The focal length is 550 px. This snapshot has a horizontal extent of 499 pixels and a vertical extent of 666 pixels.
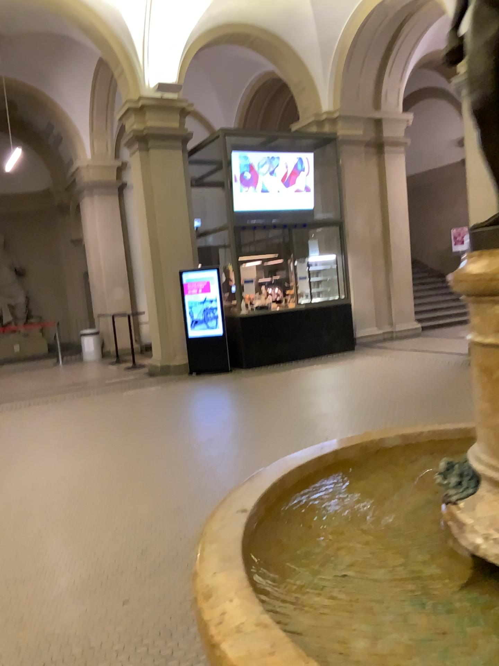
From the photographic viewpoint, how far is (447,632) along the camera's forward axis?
1.24 m

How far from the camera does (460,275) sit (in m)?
1.35

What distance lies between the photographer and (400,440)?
7.72ft

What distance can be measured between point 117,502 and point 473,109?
344 centimetres

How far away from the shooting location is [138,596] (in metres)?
2.68

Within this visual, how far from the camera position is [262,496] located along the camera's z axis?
5.91 ft

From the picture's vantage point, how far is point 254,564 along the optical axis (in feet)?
4.94

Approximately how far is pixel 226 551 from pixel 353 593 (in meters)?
0.34

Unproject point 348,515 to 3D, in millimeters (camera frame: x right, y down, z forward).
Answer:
(327, 619, 1807)

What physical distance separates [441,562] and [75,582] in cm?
208

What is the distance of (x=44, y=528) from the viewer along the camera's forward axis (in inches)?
140

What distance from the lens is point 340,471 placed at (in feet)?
7.04

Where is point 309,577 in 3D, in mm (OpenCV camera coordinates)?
(163, 674, 1479)

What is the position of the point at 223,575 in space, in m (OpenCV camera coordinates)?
(-0.06, 0.57, 1.26)

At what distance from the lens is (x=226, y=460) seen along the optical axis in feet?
14.9
